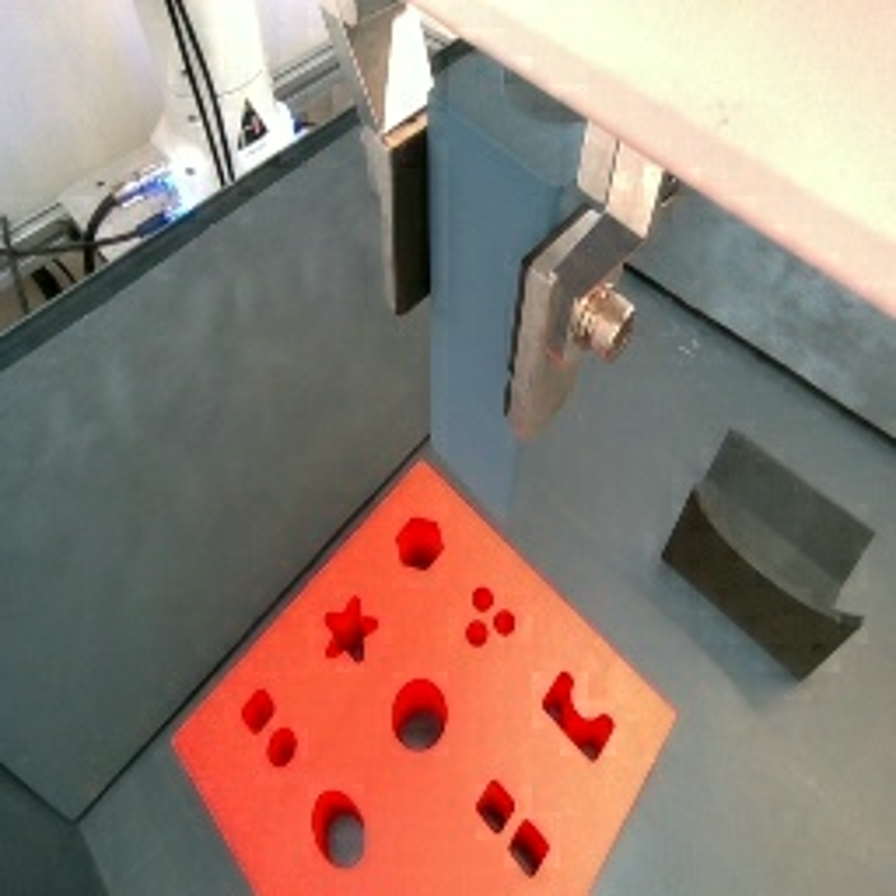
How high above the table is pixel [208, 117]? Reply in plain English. Its height is 13.4 cm.
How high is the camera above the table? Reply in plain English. It's 40.3 cm up.
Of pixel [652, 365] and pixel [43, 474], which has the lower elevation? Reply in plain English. Pixel [652, 365] is lower.
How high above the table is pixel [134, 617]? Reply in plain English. It's 4.8 cm up.
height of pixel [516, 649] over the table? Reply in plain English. It's 5.0 cm up.
